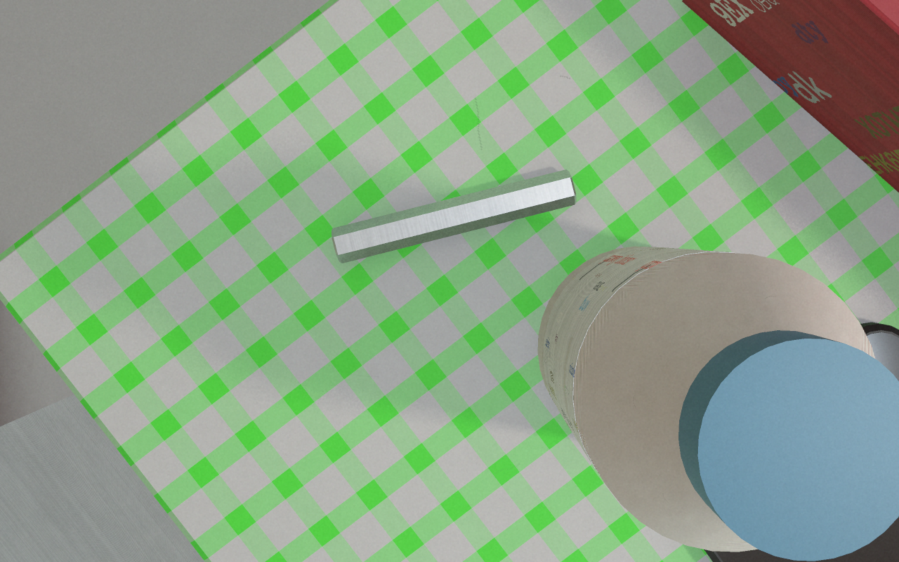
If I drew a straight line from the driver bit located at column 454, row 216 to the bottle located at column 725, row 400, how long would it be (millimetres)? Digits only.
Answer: 137
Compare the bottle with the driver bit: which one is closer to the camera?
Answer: bottle
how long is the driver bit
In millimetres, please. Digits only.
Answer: 61
